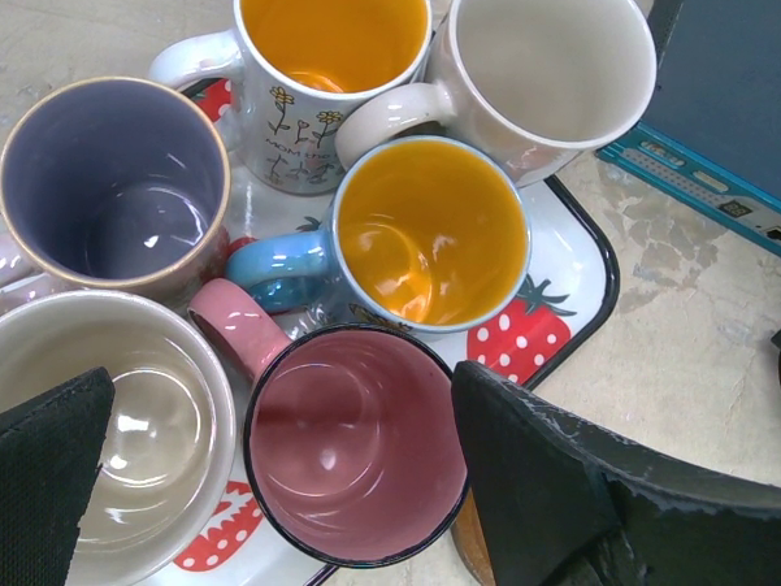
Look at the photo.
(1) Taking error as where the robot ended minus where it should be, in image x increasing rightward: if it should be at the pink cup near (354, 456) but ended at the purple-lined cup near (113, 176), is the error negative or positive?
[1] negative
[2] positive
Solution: [1]
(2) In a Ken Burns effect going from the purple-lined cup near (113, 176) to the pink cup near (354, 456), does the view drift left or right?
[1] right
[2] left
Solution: [1]
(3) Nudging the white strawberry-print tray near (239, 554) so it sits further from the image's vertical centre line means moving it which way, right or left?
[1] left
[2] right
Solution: [1]
